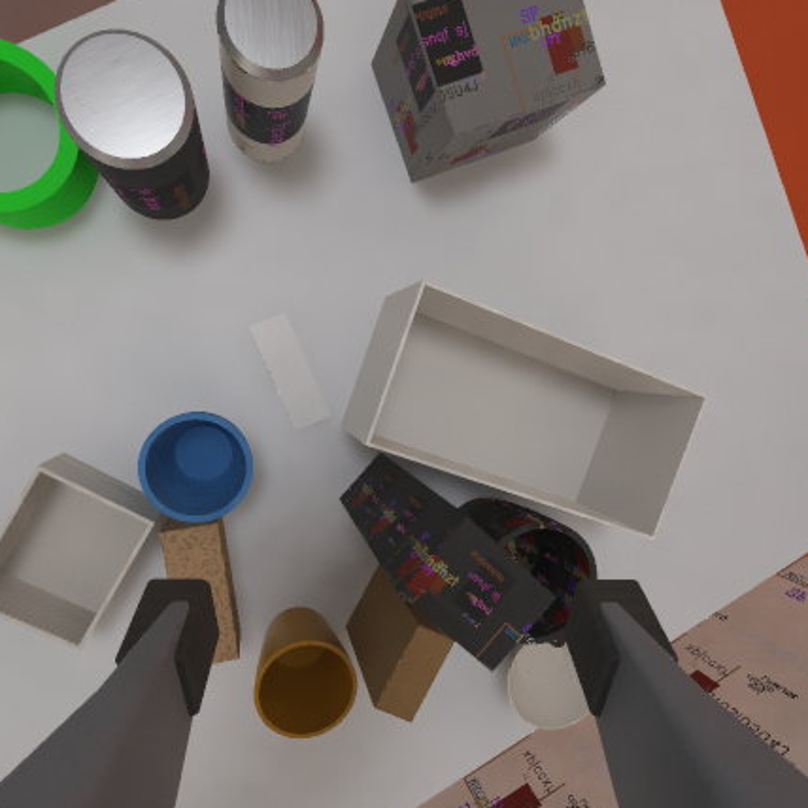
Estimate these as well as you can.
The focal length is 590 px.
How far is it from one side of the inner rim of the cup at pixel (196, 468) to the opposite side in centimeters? 6.2
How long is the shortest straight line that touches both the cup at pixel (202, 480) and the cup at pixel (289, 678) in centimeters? 9.6
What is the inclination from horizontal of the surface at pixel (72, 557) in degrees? 0
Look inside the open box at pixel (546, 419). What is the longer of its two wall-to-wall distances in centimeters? 21.1
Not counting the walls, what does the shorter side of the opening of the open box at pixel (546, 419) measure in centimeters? 10.1
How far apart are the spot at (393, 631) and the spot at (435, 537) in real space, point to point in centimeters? 13.3
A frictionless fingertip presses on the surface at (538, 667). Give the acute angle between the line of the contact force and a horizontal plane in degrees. 90
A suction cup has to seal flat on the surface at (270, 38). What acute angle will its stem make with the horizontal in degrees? 90
